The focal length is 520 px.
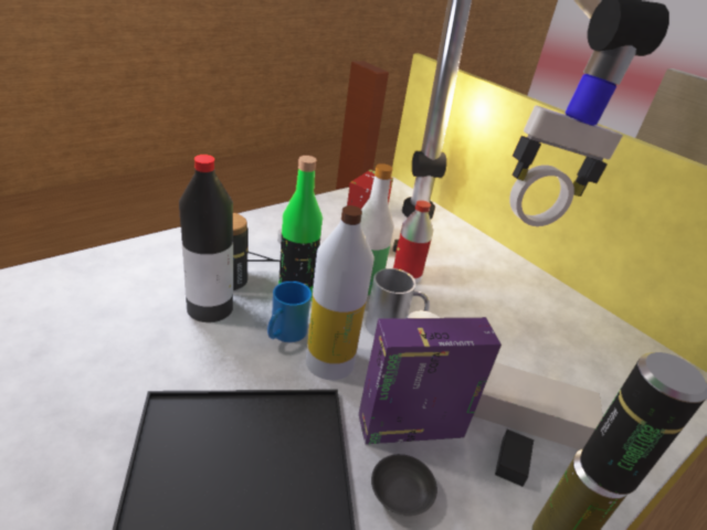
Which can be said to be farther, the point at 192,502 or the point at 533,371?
the point at 533,371

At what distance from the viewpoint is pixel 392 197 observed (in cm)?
149.4

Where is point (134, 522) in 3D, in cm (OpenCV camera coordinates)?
(-27.7, 32.5, 65.0)

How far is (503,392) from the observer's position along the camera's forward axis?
0.84 meters

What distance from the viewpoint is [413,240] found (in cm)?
108.7

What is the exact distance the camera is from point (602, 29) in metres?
0.70

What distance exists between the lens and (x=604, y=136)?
76.3 centimetres

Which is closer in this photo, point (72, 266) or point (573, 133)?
point (573, 133)

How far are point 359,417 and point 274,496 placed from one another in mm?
185

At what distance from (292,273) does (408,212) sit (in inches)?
19.64

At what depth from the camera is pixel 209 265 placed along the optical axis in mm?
894

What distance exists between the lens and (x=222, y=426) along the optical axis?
2.567 feet

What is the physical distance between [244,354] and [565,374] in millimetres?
599

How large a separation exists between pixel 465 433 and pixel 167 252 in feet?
2.39

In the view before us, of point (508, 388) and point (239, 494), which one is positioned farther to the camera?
point (508, 388)

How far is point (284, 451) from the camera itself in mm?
762

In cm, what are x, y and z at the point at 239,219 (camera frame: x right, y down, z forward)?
(-22.2, -8.9, 100.1)

